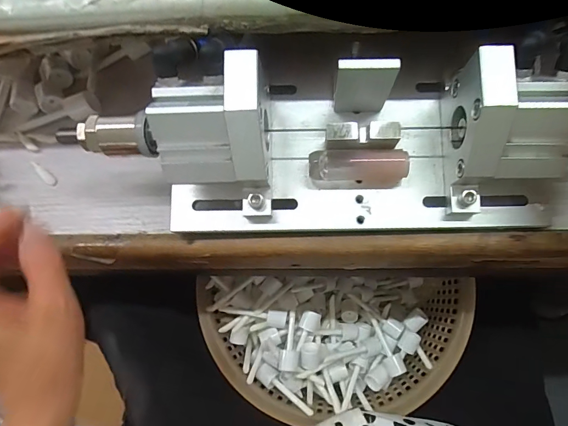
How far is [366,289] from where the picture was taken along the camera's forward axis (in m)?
0.460

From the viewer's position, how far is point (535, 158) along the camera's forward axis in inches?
8.62

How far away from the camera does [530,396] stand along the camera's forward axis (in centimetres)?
42.1

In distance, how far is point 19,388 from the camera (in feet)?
0.690

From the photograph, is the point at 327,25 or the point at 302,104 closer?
the point at 327,25

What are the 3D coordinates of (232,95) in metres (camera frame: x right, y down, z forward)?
(-0.029, -0.068, 0.210)

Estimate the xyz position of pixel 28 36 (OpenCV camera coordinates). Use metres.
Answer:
(-0.156, -0.109, 0.236)

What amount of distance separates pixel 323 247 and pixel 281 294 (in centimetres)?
17.1

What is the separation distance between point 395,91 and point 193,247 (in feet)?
0.647

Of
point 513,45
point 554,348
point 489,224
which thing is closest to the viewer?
point 513,45

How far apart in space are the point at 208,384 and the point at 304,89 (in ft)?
1.033

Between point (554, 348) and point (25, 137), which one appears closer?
point (25, 137)

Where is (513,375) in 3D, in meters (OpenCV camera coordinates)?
(0.295, 0.208, 0.441)

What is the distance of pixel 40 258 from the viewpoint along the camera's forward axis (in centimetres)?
22.3

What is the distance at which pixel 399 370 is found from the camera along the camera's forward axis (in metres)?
0.394

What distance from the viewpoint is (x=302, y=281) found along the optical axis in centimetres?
43.5

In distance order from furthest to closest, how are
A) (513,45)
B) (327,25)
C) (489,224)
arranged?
1. (489,224)
2. (327,25)
3. (513,45)

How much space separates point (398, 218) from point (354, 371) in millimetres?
242

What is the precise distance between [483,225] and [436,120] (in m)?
0.086

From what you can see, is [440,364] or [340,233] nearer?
[340,233]

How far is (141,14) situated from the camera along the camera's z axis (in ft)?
0.734

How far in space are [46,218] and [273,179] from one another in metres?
0.191

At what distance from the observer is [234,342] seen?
433 mm
